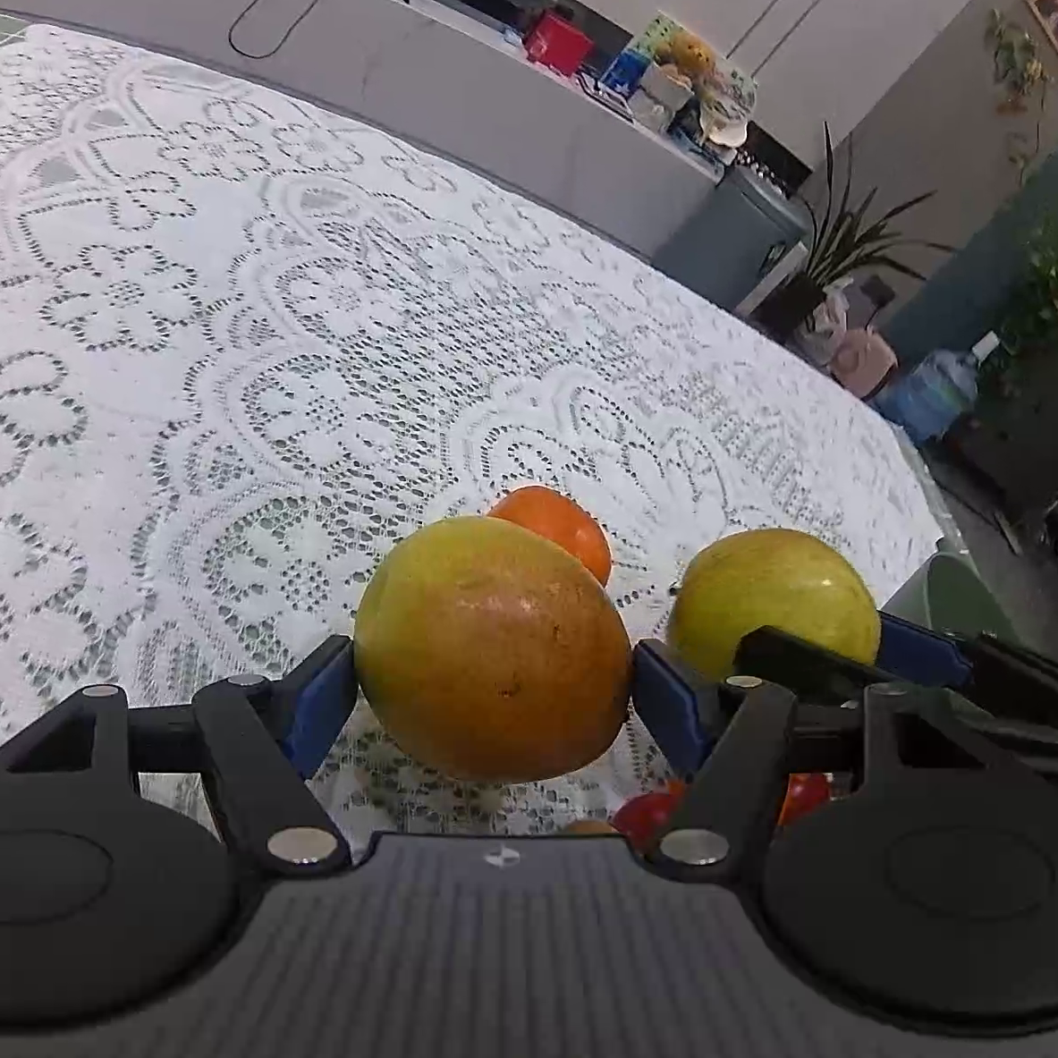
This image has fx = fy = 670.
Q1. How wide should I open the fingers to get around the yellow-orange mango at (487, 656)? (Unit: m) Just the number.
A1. 0.058

